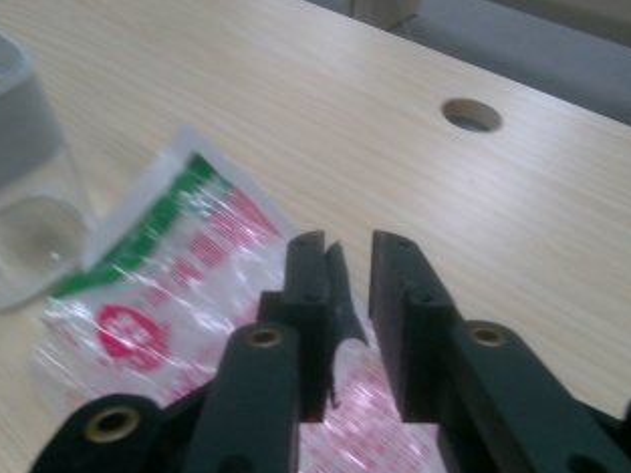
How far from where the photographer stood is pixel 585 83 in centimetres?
189.0

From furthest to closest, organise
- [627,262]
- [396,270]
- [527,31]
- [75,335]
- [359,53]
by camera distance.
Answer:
[527,31]
[359,53]
[627,262]
[75,335]
[396,270]

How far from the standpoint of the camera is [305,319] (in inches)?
3.05

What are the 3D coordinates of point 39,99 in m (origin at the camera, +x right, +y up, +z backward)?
(-0.109, 0.054, -0.170)

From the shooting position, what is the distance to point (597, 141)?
0.354 metres

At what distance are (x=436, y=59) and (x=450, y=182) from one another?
0.183m

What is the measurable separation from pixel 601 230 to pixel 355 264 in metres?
0.167

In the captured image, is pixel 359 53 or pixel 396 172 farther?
pixel 359 53

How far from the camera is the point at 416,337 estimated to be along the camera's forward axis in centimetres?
7.5

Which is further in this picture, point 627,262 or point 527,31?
point 527,31

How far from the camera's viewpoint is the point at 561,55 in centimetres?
203.5

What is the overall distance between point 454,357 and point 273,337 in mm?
29

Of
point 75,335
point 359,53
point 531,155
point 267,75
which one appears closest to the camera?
point 75,335

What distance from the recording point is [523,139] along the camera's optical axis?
347 mm

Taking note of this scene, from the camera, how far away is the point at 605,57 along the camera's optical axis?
206.5cm

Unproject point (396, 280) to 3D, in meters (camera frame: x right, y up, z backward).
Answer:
(0.015, -0.008, -0.084)

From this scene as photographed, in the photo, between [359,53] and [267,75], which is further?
[359,53]

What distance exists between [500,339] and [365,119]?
0.297 metres

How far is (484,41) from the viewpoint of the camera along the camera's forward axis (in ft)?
6.787

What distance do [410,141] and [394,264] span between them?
0.851ft

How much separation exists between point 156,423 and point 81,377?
16.3cm

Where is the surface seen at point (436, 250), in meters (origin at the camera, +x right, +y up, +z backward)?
(0.071, -0.008, -0.260)

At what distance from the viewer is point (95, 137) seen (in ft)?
0.994
